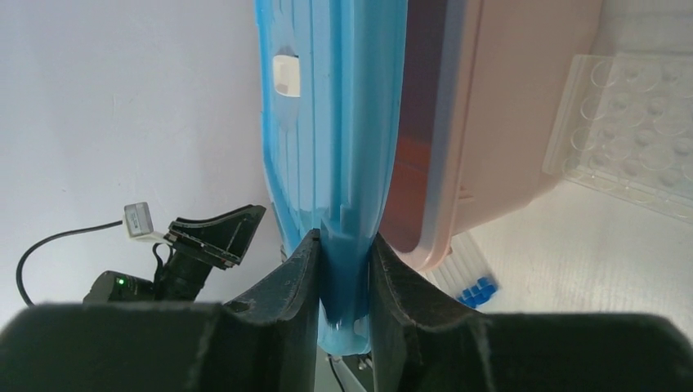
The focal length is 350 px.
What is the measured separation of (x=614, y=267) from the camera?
0.238 metres

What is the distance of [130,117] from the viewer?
0.749 meters

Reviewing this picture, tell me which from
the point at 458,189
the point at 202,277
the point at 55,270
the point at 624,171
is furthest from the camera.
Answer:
the point at 55,270

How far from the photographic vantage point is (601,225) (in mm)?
242

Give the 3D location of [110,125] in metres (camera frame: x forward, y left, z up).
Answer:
(0.735, 0.503, 0.149)

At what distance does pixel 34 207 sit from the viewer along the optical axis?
27.63 inches

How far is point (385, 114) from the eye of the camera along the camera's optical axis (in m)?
0.101

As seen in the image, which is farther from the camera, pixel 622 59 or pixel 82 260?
pixel 82 260

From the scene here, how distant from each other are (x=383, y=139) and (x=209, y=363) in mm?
79

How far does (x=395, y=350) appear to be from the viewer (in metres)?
0.073

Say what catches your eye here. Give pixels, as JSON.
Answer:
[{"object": "clear tray", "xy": [633, 135]}]

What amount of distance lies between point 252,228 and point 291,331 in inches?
17.38

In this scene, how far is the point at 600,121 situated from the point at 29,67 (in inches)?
35.31

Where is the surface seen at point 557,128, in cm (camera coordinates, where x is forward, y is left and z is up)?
(23.4, -13.9, 4.5)

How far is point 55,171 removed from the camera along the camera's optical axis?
706mm

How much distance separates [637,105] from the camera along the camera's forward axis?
0.695 feet

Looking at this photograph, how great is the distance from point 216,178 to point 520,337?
899 mm

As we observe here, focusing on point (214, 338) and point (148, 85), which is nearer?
point (214, 338)
